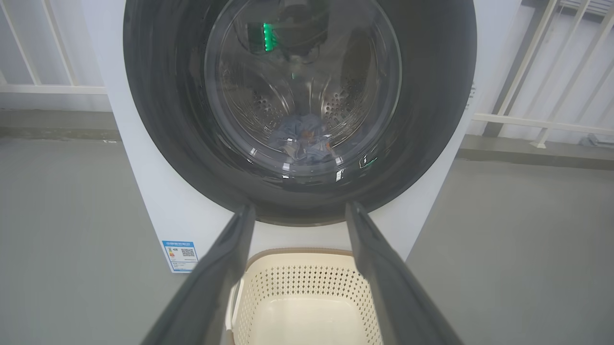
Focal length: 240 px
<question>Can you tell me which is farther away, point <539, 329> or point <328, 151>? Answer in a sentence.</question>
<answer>Of point <539, 329> and point <328, 151>, the more remote from the camera is point <539, 329>.</answer>
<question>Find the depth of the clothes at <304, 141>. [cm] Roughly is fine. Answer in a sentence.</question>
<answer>The clothes at <304, 141> has a depth from the camera of 42 centimeters.</answer>
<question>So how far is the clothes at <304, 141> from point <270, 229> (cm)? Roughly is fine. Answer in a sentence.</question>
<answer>The straight-line distance between the clothes at <304, 141> and point <270, 229> is 20 centimeters.</answer>
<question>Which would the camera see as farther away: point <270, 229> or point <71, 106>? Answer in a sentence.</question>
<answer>Between point <270, 229> and point <71, 106>, the object deeper in the scene is point <71, 106>.</answer>
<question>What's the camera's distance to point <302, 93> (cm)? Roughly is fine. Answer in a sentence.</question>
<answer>The estimated depth of point <302, 93> from the camera is 37 centimeters.</answer>
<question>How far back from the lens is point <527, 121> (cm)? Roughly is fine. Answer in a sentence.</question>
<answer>Seen from the camera, point <527, 121> lies at a depth of 128 centimeters.</answer>
